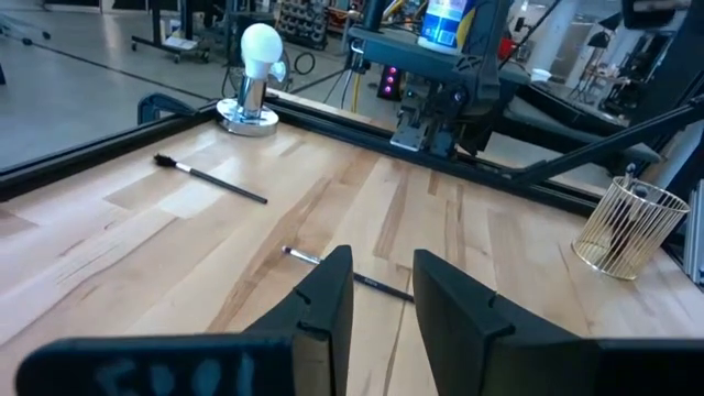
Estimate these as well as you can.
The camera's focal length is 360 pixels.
In the photo, the makeup brush located at column 165, row 161 is found to the left of the gripper.
Along the tool axis, the makeup brush located at column 165, row 161 sits beyond the tool tip by 313 millimetres.
